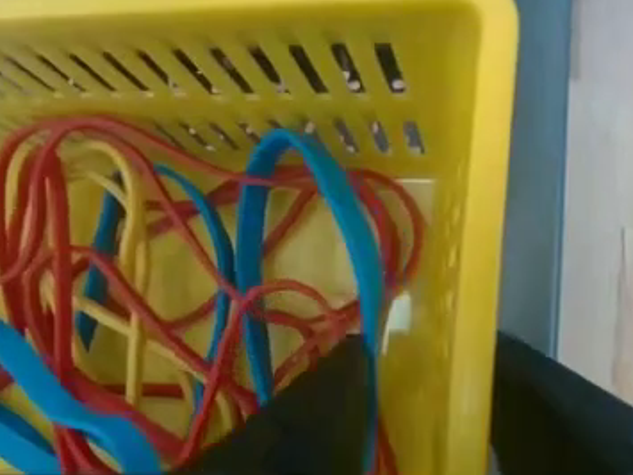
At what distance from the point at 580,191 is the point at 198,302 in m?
0.193

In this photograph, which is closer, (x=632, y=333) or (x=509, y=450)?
(x=509, y=450)

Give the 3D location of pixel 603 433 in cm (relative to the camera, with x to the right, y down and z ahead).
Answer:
(3.3, 2.3, 6.3)

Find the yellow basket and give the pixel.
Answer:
(464,197)

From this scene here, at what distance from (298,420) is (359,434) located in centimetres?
1.5

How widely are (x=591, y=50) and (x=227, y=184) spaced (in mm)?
210

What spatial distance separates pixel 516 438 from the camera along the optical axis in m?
0.082

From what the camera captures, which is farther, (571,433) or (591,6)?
(591,6)

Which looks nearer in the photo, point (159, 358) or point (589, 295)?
point (159, 358)

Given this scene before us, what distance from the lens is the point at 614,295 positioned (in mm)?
248

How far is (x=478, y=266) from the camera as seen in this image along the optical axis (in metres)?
0.075

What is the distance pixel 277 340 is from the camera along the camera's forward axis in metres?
0.141

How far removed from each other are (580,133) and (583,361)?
10.7 cm

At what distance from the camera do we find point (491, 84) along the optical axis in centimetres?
7.7

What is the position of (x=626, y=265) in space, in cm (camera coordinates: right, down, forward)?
(14.1, 1.2, 24.8)

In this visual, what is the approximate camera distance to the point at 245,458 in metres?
0.062

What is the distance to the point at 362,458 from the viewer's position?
0.086 meters

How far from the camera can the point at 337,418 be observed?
71mm
